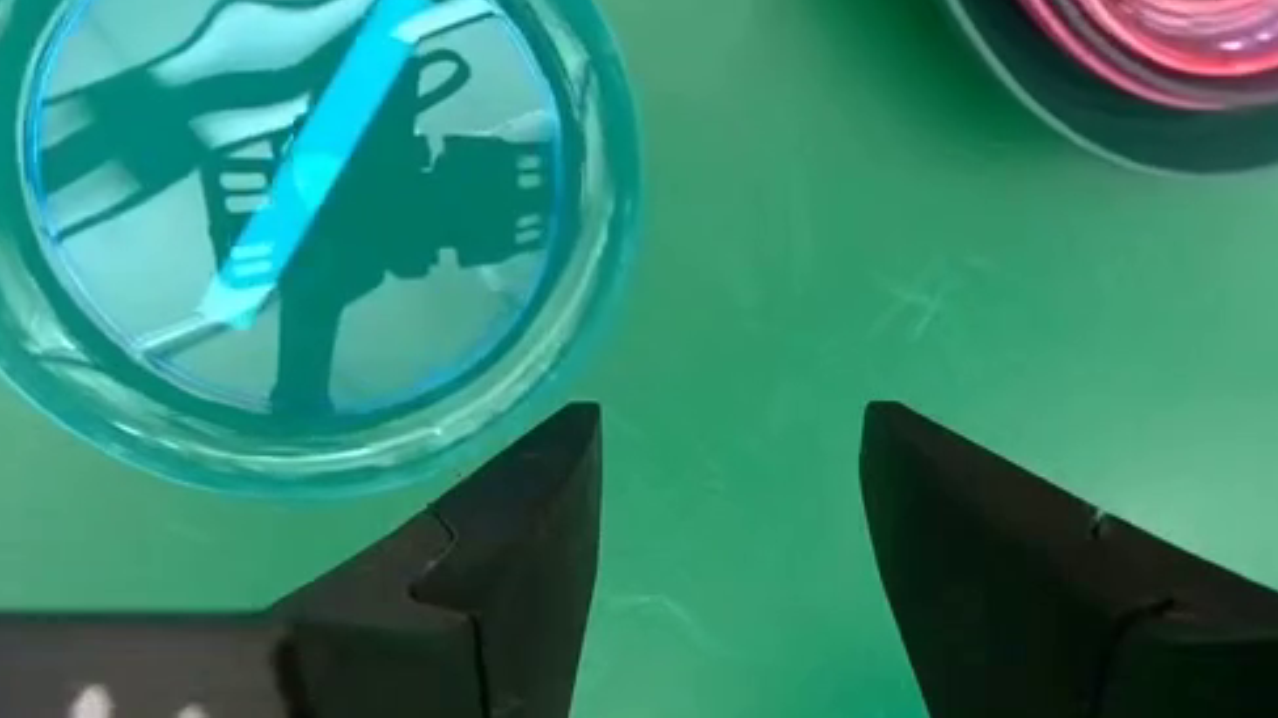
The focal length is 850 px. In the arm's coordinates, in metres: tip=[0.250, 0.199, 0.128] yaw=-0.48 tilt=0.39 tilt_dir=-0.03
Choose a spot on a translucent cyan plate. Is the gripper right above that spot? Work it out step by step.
Translucent cyan plate: pixel (273, 132)
Going straight down, the gripper lands at: (531, 298)
Gap right in the picture ~ -0.060 m
Gap up in the picture ~ 0.043 m
Picture right, in the arm's axes = (cos(yaw), sin(yaw)) = (cos(-0.48), sin(-0.48)) = (0.887, -0.462)
Picture up, in the arm's axes = (-sin(yaw), cos(yaw)) = (0.462, 0.887)
Move = gap right * picture right + gap up * picture up = -0.060 * (0.887, -0.462) + 0.043 * (0.462, 0.887) = (-0.033, 0.066) m
Goal = tip + move = (0.250, 0.199) + (-0.033, 0.066) = (0.217, 0.265) m
Distance to move = sqrt((-0.033)**2 + 0.066**2) = 0.074 m
Lined up (within 0.02 m)? 0.074 >= 0.02, so no
